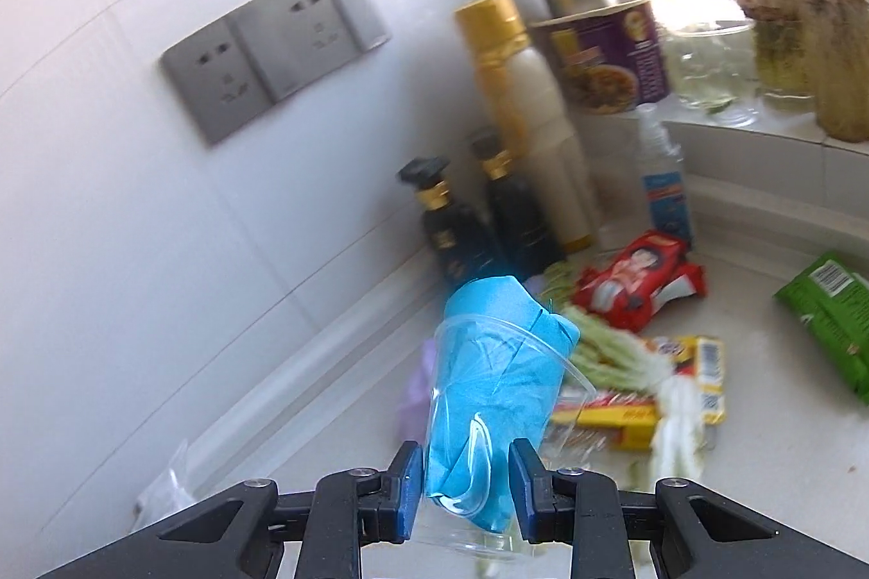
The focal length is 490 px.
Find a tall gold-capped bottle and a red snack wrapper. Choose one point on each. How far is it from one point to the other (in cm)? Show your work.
Tall gold-capped bottle: at (529, 105), depth ≈ 36.4 cm
Red snack wrapper: at (638, 277), depth ≈ 33.5 cm
Gap in the image plane ≈ 16.4 cm
Depth gap = 36.4 − 33.5 = 2.9 cm
Total distance = √(gap in the image plane² + depth gap²) = √(16.4² + 2.9²) = 16.7 cm
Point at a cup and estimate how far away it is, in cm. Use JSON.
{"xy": [491, 393], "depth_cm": 15.1}
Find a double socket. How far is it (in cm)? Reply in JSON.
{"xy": [273, 66], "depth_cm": 30.7}
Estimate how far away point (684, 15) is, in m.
0.318
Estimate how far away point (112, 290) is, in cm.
30.0
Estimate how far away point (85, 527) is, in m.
0.328
